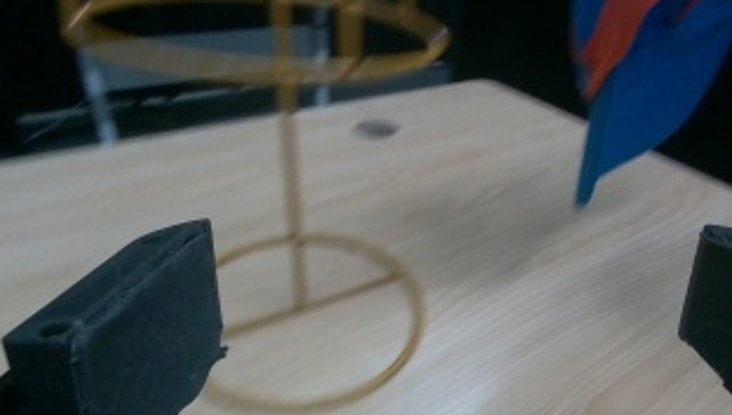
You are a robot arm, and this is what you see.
The z-distance from the camera to the surface at column 287, row 364 is 0.292 m.
The z-distance from the camera to the surface at column 36, row 174 is 0.473 m.
The z-distance from the camera to the surface at column 245, row 256 is 0.379 m.
